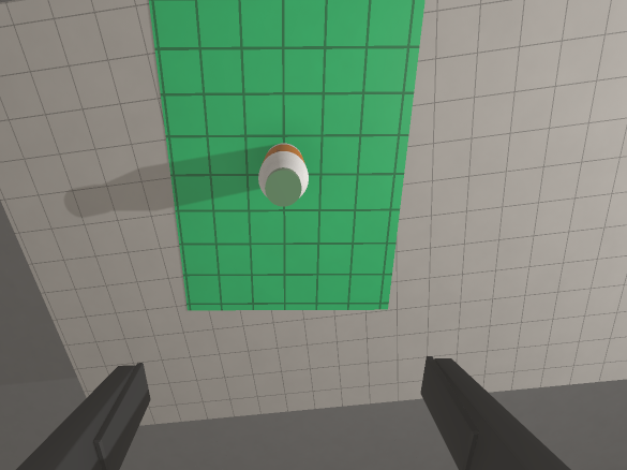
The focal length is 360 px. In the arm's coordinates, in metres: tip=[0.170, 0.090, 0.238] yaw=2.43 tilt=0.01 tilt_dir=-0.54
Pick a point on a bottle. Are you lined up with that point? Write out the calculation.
Bottle: at (283, 178)
Spot straight below the gripper: (285, 193)
Gap right in the image ~ -0.001 m
Gap up in the image ~ 0.012 m
Image right, in the arm's axes = (cos(yaw), sin(yaw)) = (cos(2.43), sin(2.43)) = (-0.757, 0.653)
Image up, in the arm's axes = (-sin(yaw), cos(yaw)) = (-0.653, -0.757)
Move = gap right * image right + gap up * image up = -0.001 * (-0.757, 0.653) + 0.012 * (-0.653, -0.757) = (-0.007, -0.010) m
Goal = tip + move = (0.170, 0.090) + (-0.007, -0.010) = (0.163, 0.080) m
Length of the move = sqrt((-0.007)**2 + (-0.010)**2) = 0.012 m
Lined up (within 0.02 m)? 0.012 < 0.02, so yes
